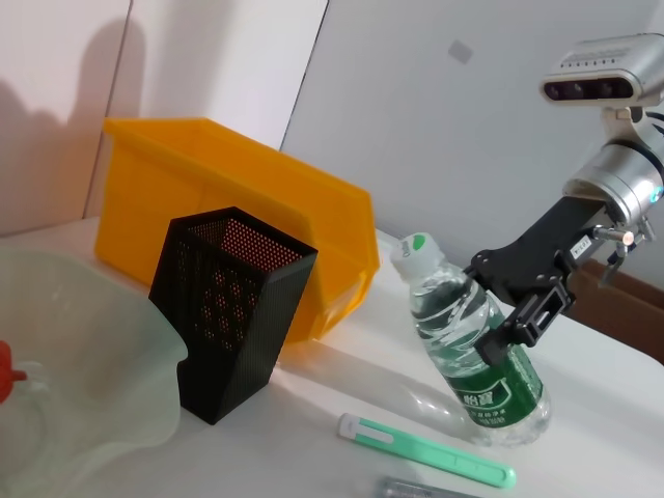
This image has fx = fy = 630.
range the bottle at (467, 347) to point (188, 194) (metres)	0.228
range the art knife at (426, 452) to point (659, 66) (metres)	0.291
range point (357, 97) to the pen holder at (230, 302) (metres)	0.603
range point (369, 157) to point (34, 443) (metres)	0.675
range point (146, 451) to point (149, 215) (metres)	0.200
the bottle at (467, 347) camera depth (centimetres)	41.6
